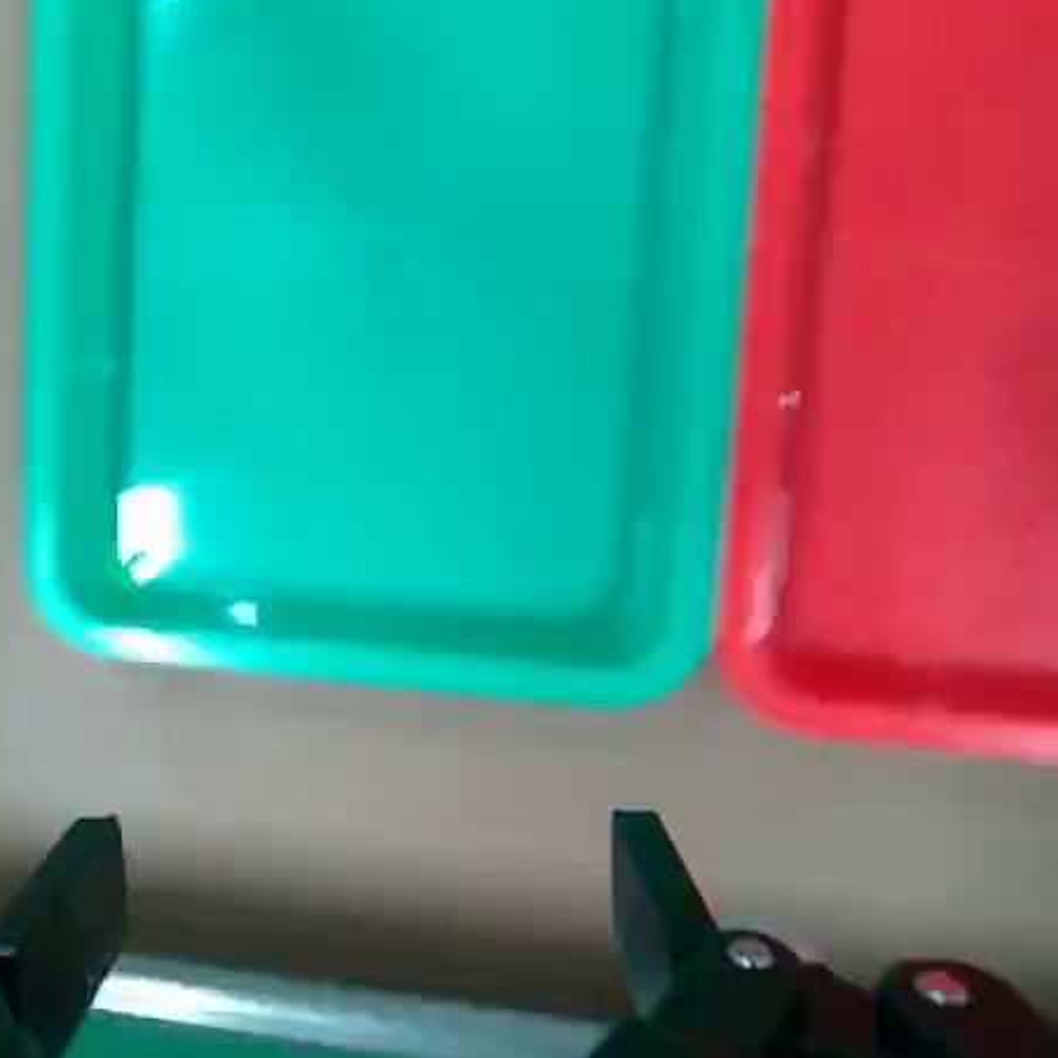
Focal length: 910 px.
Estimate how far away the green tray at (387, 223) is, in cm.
33.6
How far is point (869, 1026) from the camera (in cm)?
9.3
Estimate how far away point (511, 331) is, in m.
0.344
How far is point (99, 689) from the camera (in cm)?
38.9
